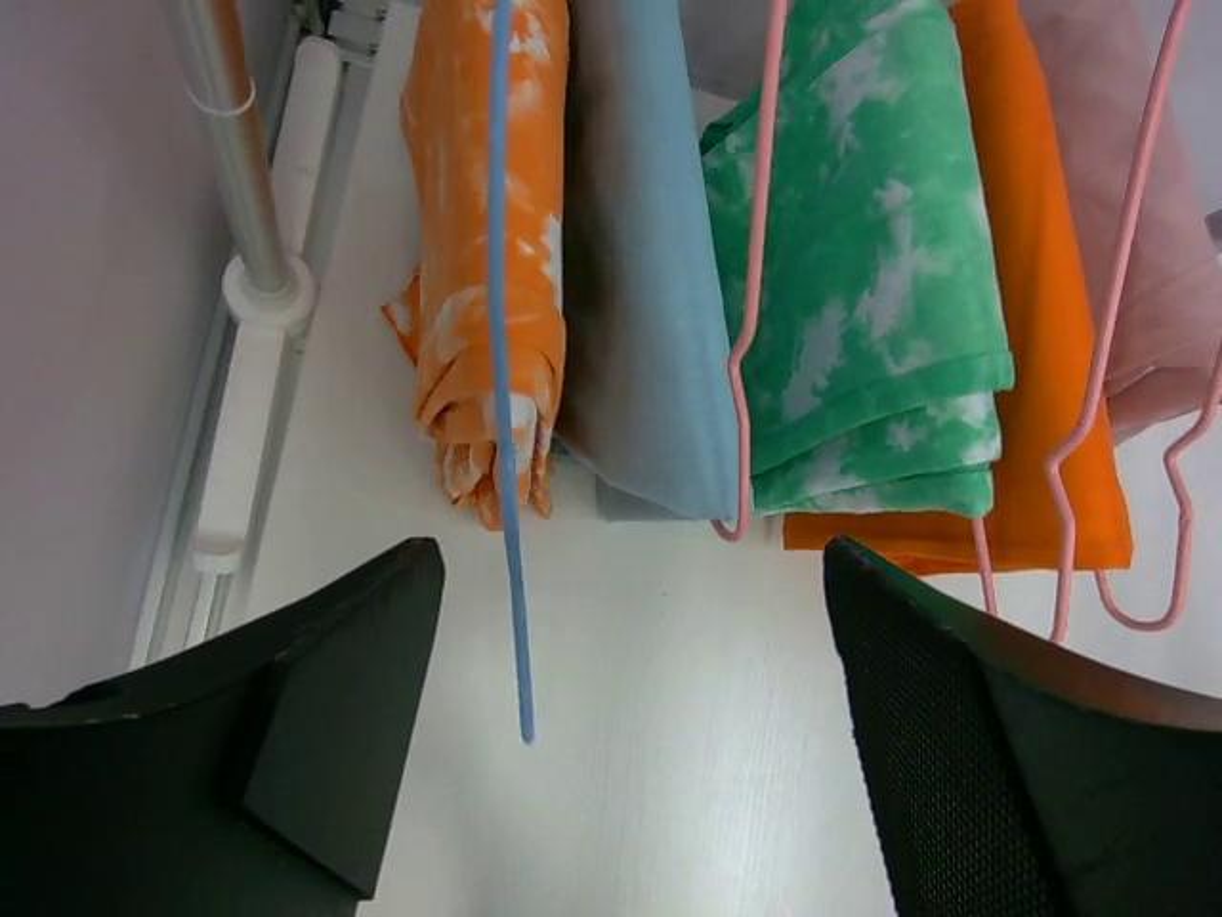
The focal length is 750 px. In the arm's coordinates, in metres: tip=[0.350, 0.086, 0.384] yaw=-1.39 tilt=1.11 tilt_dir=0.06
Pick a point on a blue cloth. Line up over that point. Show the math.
Blue cloth: pixel (646, 405)
Spot straight below the gripper: (500, 605)
Offset right in the image ~ 0.040 m
Offset up in the image ~ 0.074 m
Image right, in the arm's axes = (cos(yaw), sin(yaw)) = (cos(-1.39), sin(-1.39)) = (0.180, -0.984)
Image up, in the arm's axes = (-sin(yaw), cos(yaw)) = (0.984, 0.180)
Move = offset right * image right + offset up * image up = 0.040 * (0.180, -0.984) + 0.074 * (0.984, 0.180) = (0.080, -0.026) m
Target = tip + move = (0.350, 0.086) + (0.080, -0.026) = (0.430, 0.060) m
Length of the move = sqrt(0.080**2 + (-0.026)**2) = 0.084 m
Lined up before moving (within 0.02 m)? 0.084 >= 0.02, so no
